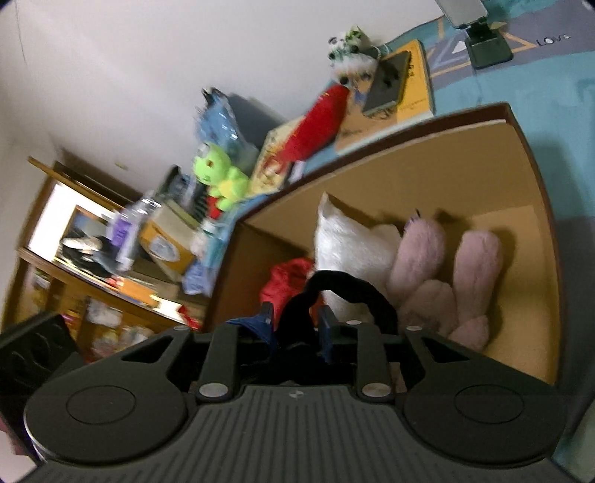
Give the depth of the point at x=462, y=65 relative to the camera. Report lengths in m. 0.290 m
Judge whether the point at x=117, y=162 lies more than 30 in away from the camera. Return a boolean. true
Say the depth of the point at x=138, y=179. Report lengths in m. 1.446 m
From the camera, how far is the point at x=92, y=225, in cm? 301.2 cm
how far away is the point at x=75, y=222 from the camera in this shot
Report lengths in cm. 289.9 cm
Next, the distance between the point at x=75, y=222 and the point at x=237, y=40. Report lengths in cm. 378.0 cm
